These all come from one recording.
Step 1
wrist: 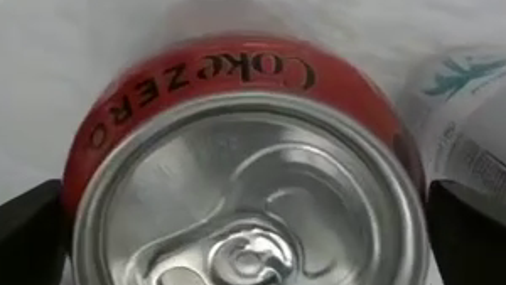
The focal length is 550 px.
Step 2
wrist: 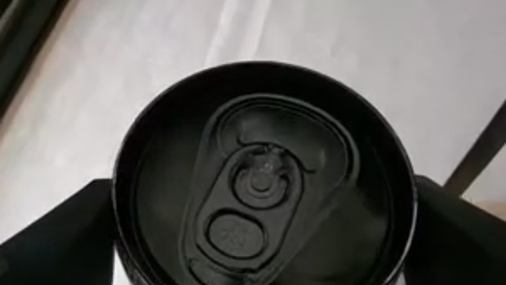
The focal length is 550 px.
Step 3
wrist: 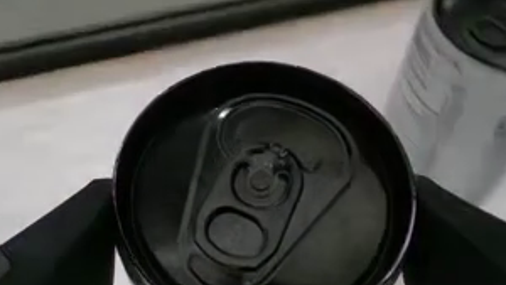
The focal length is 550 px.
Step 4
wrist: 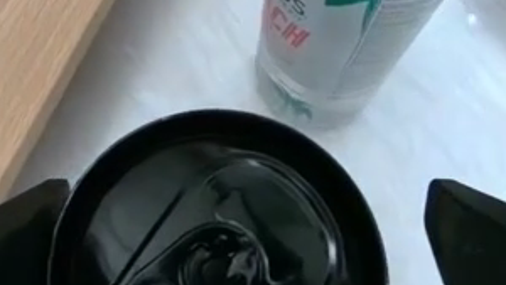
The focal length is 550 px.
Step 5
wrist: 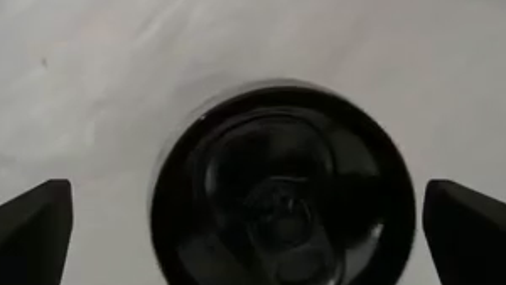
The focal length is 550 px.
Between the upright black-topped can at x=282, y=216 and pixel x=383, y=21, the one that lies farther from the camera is pixel x=383, y=21.
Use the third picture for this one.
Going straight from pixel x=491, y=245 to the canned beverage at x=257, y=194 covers 38 mm.
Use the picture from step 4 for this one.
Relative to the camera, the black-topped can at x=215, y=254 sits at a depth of 93 mm.
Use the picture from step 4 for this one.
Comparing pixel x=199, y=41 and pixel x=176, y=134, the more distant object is pixel x=199, y=41.
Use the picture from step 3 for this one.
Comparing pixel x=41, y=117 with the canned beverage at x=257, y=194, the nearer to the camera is the canned beverage at x=257, y=194.
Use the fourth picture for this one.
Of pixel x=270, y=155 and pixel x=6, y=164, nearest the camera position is pixel x=270, y=155.
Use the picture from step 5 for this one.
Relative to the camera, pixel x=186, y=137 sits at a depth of 111 mm.
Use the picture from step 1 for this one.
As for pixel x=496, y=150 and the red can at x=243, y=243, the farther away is pixel x=496, y=150.
